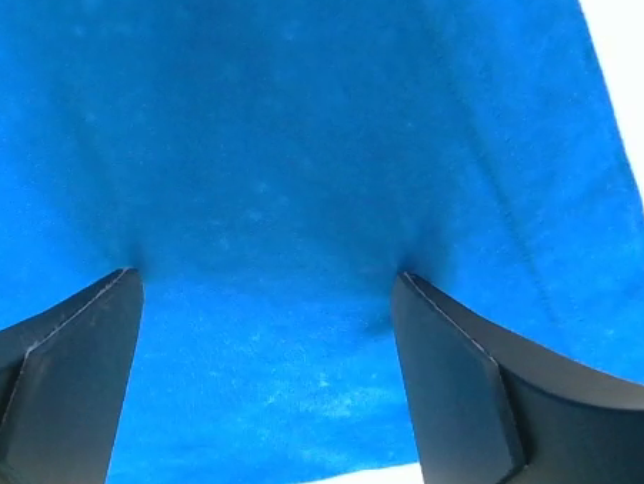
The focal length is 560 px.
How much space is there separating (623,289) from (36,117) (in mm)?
156

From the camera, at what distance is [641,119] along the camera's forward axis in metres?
0.128

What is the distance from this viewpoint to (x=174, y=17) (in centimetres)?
11.2

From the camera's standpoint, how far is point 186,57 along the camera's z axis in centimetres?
11.7

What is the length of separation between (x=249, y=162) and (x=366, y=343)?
0.068 metres

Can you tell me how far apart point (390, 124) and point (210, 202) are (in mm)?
48

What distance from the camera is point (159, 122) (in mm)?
126

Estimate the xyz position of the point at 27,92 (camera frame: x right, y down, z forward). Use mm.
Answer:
(-67, -34, 121)

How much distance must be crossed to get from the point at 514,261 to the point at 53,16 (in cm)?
12.5

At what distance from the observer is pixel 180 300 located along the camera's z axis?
158 mm

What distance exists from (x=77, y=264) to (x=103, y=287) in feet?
0.115

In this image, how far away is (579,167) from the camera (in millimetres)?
134

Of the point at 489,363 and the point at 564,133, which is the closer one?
the point at 489,363

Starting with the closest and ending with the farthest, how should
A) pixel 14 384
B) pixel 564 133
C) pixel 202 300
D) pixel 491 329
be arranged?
pixel 14 384 → pixel 491 329 → pixel 564 133 → pixel 202 300

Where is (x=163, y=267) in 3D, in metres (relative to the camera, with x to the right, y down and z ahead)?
(-0.044, 0.007, 0.151)

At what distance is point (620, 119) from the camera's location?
5.03 inches

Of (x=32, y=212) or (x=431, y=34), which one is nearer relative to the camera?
(x=431, y=34)

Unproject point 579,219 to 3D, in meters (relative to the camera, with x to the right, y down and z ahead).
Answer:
(0.063, -0.006, 0.143)

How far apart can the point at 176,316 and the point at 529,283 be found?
99 millimetres

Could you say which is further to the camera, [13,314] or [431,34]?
[13,314]

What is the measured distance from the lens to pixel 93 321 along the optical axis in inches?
4.27

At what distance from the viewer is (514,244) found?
5.81 inches

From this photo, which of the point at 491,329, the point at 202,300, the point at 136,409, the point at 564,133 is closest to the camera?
the point at 491,329
